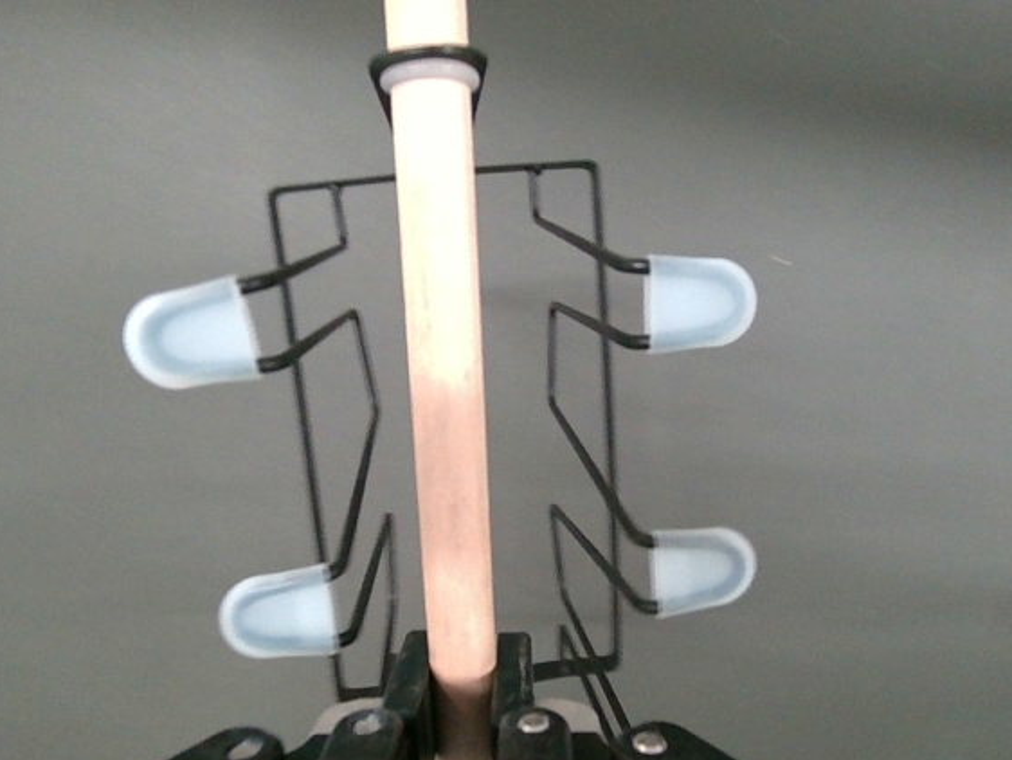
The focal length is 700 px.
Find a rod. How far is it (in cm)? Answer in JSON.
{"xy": [429, 107], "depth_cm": 11.2}
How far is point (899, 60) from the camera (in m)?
0.49
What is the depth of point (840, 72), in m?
0.49
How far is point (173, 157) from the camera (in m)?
0.47
